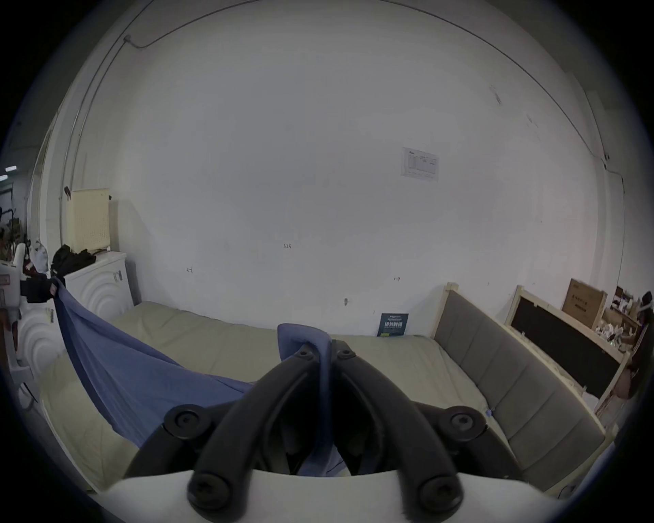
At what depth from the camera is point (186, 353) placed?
671 millimetres

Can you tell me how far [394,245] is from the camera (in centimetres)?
98.7

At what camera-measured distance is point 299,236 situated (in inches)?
38.42

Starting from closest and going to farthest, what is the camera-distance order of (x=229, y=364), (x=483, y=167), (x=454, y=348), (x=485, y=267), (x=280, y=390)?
1. (x=280, y=390)
2. (x=229, y=364)
3. (x=454, y=348)
4. (x=483, y=167)
5. (x=485, y=267)

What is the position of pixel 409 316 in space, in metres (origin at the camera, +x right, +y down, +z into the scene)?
(0.501, 0.331, 1.081)

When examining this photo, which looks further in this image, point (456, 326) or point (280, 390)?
point (456, 326)

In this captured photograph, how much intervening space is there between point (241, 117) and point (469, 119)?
139.4cm

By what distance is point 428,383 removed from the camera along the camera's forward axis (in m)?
0.648

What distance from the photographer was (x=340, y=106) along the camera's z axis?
0.809m

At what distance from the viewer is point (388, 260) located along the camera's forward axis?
1.005 m

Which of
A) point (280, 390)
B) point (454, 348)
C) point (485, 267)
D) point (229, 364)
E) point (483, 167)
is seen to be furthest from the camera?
point (485, 267)

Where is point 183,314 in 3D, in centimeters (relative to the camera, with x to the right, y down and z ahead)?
(-90.6, 32.9, 97.1)

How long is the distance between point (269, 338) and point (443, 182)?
4.192 feet

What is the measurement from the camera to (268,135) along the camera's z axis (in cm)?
85.0

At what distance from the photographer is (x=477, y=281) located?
1.038 m

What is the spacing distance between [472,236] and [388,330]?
0.792 meters

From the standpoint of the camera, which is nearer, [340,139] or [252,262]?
[340,139]

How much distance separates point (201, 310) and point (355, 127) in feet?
4.685

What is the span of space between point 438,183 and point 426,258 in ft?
1.409

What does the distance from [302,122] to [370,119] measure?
0.358 metres

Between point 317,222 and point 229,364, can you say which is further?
point 317,222

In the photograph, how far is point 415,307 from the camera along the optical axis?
1069 mm

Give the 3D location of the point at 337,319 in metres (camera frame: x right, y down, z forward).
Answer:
(0.056, 0.332, 1.079)
